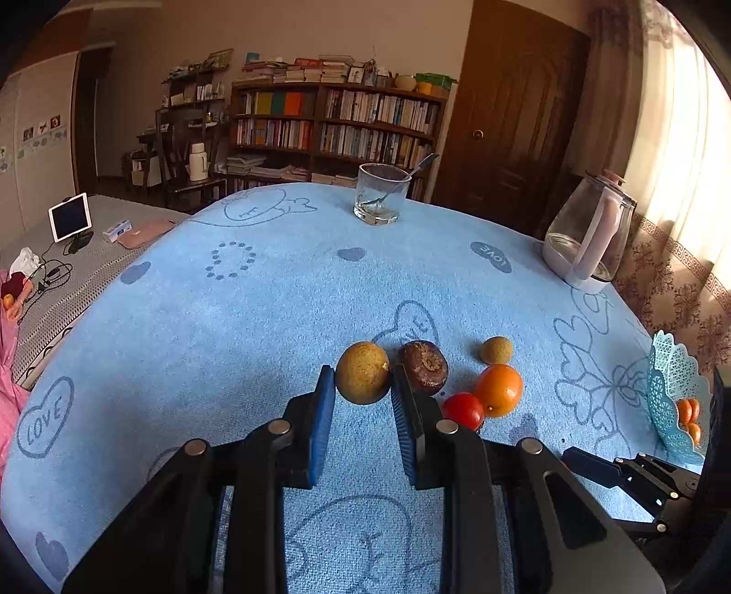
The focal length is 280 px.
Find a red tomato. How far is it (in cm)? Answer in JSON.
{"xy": [463, 407], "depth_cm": 15.8}
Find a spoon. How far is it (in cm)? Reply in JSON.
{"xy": [430, 157], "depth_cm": 32.4}
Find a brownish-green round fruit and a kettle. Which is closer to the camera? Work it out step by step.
Brownish-green round fruit: pixel (364, 370), depth ≈ 11.4 cm
Kettle: pixel (585, 242), depth ≈ 30.8 cm
Depths: 11.4 < 30.8
Answer: brownish-green round fruit
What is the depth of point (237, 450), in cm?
7.1
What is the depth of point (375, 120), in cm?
156.2
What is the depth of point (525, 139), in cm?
144.8
